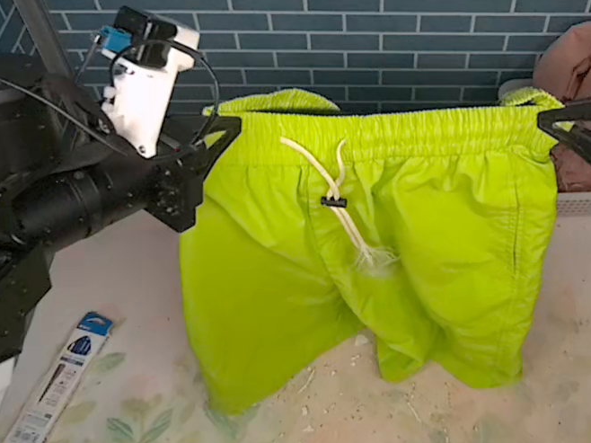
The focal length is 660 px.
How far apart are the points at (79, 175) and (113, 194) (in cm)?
2.5
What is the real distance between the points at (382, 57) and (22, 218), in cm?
86.2
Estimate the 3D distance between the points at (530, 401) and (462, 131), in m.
0.493
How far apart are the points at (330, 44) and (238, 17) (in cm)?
16.5
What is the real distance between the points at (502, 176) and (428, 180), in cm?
6.8
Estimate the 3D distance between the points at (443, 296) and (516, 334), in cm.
10.2
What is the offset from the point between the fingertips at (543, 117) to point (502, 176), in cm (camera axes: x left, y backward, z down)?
2.9, -3.5, 5.1
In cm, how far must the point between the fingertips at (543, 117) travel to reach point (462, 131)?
7.1
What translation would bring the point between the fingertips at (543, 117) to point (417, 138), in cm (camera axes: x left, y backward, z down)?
10.9, -0.3, 1.8
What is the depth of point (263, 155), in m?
0.560
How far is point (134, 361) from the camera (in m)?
0.926
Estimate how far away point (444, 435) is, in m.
0.868
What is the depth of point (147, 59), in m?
0.423
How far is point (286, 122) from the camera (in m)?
0.551
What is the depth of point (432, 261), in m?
0.698
